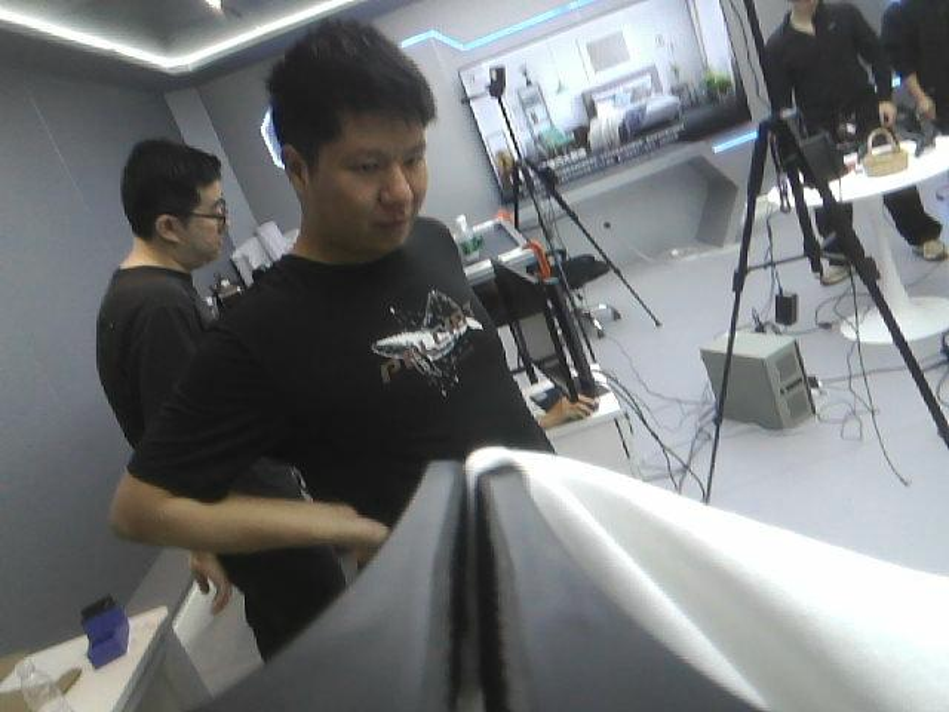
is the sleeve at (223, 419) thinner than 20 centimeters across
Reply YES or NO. YES
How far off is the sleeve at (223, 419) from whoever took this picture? The distance between the lens and the sleeve at (223, 419) is 71.5 centimeters.
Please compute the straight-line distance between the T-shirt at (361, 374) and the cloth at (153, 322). distance from the T-shirt at (361, 374) to the cloth at (153, 322) is roughly 51.4 centimeters
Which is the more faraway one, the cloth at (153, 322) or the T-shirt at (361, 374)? Looking at the cloth at (153, 322) and the T-shirt at (361, 374), the one further back is the cloth.
